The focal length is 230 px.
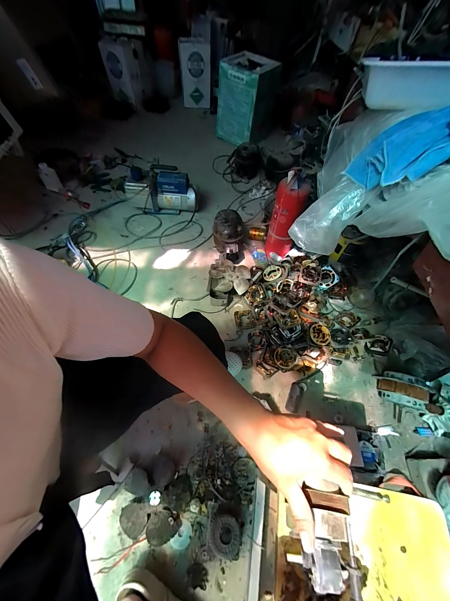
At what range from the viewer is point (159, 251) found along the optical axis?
3.779 ft

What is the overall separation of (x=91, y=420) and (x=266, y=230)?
40.91 inches

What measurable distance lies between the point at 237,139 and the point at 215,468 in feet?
6.361

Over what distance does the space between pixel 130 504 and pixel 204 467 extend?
21.6cm

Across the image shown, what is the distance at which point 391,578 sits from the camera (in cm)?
30.2

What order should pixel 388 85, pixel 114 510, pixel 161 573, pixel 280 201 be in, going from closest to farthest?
pixel 388 85
pixel 161 573
pixel 114 510
pixel 280 201

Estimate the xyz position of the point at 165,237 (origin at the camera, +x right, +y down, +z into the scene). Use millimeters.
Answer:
(-312, -328, 1215)

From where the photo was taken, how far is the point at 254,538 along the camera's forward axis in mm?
563

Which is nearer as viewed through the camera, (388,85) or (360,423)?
(388,85)

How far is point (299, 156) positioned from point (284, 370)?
4.207 feet

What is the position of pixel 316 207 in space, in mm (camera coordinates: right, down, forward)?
(235, -239, 598)

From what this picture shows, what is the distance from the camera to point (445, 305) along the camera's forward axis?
385mm

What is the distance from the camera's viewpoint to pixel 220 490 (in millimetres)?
680

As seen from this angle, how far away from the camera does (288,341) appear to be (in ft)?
2.811

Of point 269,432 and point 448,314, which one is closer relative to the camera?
point 269,432

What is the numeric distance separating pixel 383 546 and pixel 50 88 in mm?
2105

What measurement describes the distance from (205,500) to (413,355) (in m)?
0.878

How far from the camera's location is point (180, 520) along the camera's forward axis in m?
0.641

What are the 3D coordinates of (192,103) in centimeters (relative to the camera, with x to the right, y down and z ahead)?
(-27.9, -169.2, 200.7)

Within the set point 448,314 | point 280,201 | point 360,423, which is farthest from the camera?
point 280,201

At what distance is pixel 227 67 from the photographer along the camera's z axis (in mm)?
1409

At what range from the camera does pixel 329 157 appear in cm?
67.6
